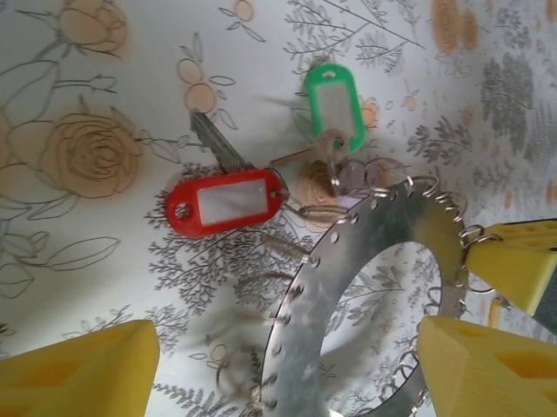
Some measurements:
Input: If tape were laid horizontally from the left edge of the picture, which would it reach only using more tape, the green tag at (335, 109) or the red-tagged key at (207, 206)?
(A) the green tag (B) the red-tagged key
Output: A
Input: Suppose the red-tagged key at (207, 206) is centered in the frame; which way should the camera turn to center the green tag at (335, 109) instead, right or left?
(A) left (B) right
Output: B
